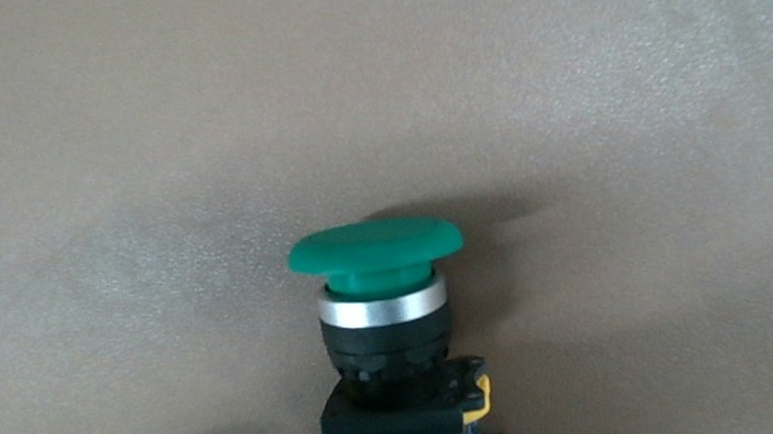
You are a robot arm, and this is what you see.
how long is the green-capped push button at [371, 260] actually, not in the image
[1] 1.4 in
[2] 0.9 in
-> 1
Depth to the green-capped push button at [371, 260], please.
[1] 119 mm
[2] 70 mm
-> 1
